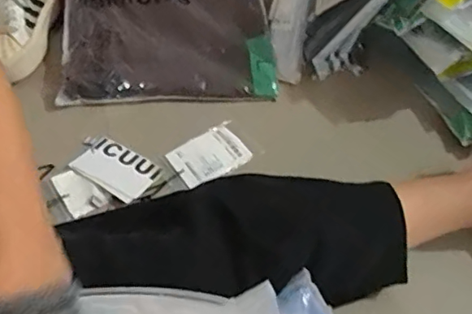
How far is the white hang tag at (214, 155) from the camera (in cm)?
69.7
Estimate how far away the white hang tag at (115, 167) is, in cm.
66.8
